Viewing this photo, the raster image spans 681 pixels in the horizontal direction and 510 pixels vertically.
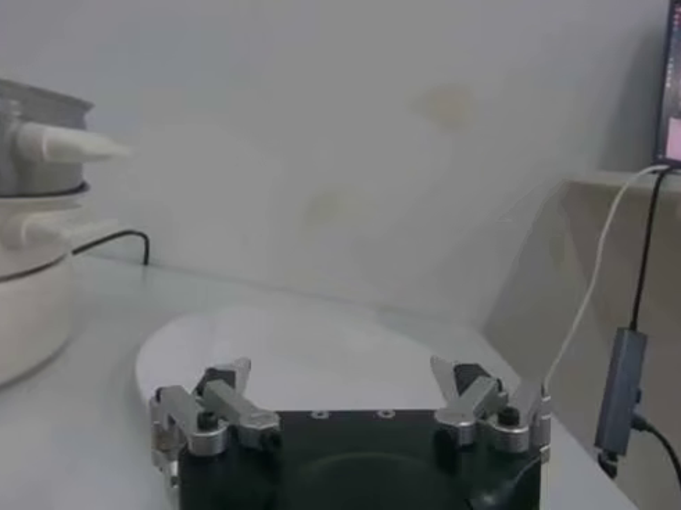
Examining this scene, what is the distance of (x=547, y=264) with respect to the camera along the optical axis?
2.421 feet

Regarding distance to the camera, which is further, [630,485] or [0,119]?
[630,485]

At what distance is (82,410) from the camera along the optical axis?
0.328 metres

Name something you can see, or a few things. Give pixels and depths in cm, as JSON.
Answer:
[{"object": "plate", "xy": [291, 347], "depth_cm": 50.1}]

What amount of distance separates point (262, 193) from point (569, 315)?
53.3 cm

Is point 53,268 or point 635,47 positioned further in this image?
point 635,47

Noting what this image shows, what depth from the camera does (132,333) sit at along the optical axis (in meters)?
0.466

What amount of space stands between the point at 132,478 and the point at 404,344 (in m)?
0.328

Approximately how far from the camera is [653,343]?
2.404 feet

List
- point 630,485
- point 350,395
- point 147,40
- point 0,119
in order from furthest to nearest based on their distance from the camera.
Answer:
point 630,485
point 147,40
point 350,395
point 0,119

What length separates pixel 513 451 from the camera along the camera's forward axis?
0.146 metres

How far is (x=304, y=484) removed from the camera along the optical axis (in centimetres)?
12.7

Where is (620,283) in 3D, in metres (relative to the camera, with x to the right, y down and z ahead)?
(0.439, 0.045, 0.730)

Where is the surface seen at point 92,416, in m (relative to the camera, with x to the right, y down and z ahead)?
(-0.183, 0.119, 0.325)

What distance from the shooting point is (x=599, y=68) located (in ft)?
2.268

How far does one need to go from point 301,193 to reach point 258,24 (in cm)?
25.1

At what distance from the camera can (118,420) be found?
32.5cm

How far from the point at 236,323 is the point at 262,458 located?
1.237 feet
